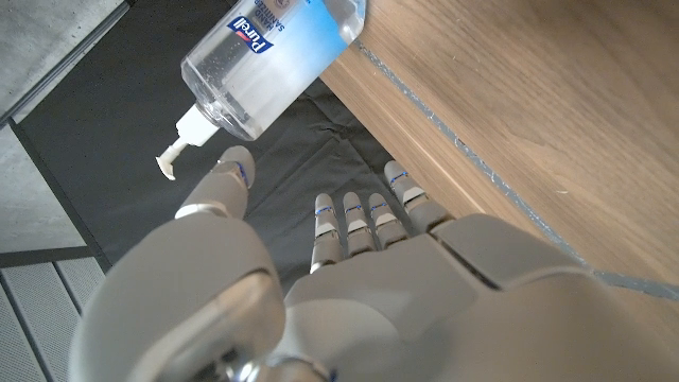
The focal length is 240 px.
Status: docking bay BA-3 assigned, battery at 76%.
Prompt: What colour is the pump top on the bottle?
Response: White

Prompt: Estimate the true distance between the sanitizer bottle located at column 274, row 64 and point column 232, row 129.
Response: 2.9 inches

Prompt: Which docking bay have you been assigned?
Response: I have been assigned docking bay BA-3.

Prompt: If I'm looking through this camera, how far away is the sanitizer bottle located at column 274, row 64?
Response: 9.1 inches

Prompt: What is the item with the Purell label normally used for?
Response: Sanitizing hands

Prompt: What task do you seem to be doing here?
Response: I seem to be reaching for a pump bottle at the edge of a wooden surface.

